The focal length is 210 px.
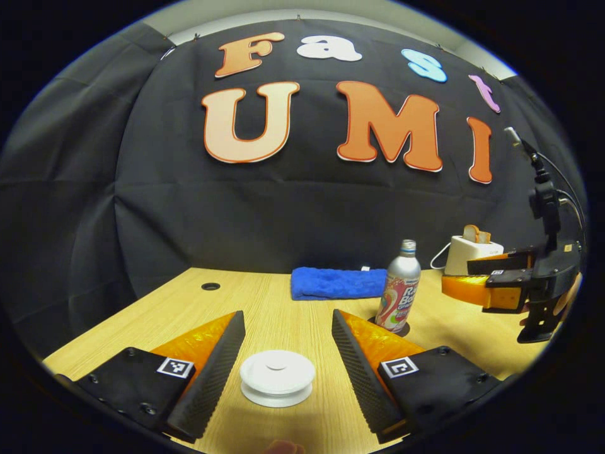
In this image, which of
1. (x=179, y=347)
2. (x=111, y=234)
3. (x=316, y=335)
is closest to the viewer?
(x=179, y=347)

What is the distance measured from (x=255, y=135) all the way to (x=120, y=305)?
2.752 feet

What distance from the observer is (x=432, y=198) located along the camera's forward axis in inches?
21.86

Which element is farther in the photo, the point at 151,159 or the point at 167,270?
the point at 167,270

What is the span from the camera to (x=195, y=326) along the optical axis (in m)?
0.306

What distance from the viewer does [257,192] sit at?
0.570 metres

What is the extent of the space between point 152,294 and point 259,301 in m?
0.301

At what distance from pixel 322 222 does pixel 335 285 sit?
212mm

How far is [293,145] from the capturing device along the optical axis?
21.14 inches

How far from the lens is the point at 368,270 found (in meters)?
0.631

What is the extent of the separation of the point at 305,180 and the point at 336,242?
22.8 cm

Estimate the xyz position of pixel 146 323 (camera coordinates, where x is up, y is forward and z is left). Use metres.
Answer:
(-0.220, 0.267, 0.306)

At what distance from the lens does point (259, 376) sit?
146mm

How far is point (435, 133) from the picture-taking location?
19.12 inches

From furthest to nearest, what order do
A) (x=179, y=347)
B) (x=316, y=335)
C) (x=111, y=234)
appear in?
(x=111, y=234) > (x=316, y=335) > (x=179, y=347)

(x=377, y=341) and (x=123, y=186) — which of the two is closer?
(x=377, y=341)

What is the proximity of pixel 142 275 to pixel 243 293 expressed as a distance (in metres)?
0.451

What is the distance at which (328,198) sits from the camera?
57.4 cm

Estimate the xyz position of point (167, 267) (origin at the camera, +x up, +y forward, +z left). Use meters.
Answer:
(-0.161, 0.591, 0.480)

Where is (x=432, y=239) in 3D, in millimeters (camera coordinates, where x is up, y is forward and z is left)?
(-46, 591, -447)

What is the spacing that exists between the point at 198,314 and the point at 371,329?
1.279 feet

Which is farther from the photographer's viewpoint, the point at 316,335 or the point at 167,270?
the point at 167,270

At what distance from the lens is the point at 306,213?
58.7 cm
